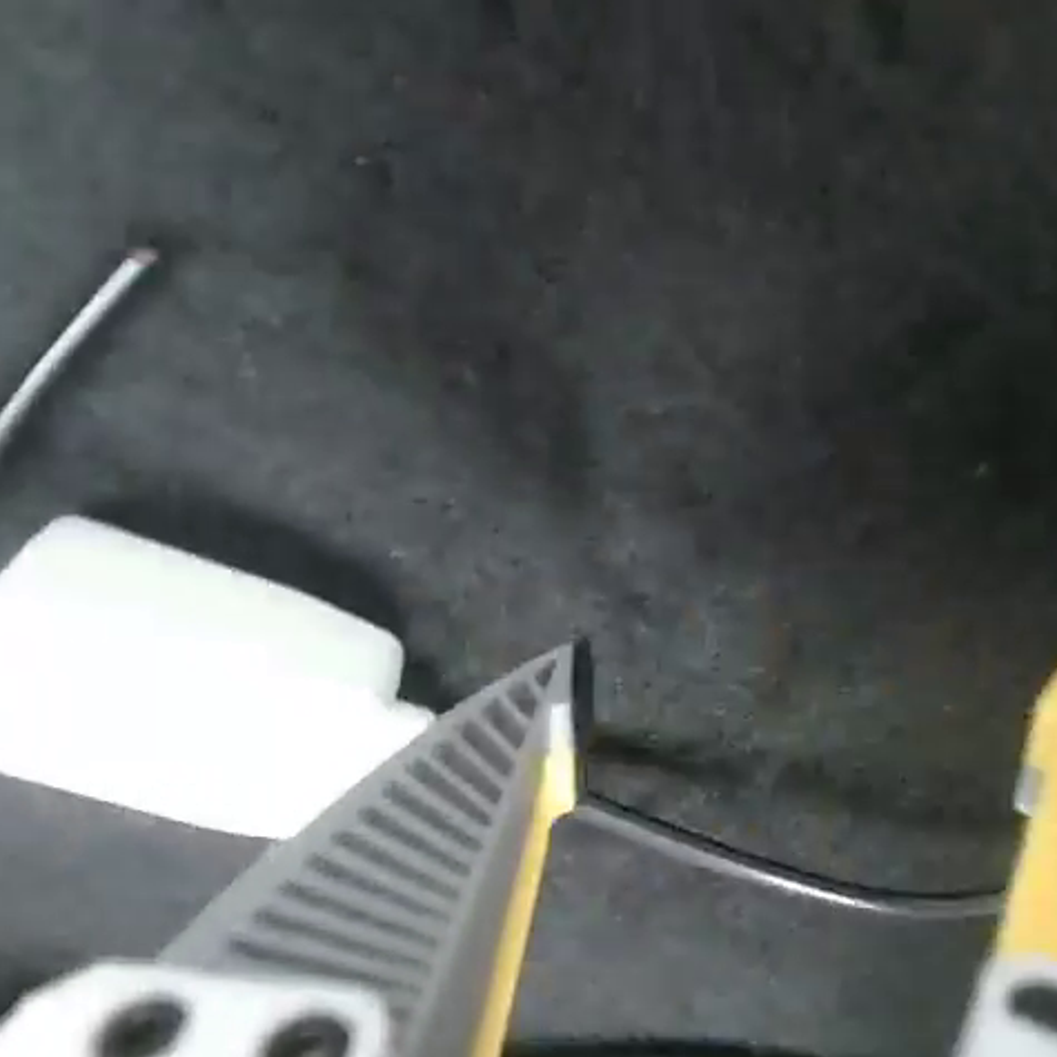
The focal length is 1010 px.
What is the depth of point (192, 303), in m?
0.12
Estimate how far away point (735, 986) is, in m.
0.18
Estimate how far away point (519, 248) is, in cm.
12.2
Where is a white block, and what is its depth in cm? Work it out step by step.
Pixel: (170, 702)
Edges: (161, 815), (228, 568)
Size in the image = √((228 - 161)² + (815 - 568)²) = 256 px
Real size ≈ 3.6 cm
Depth = focal length · real size / size in the image = 1010 · 3.6 / 256 = 14.2 cm
